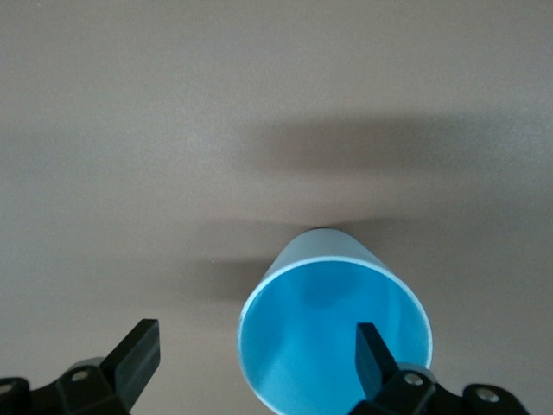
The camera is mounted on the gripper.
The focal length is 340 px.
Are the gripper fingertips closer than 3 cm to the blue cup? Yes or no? No
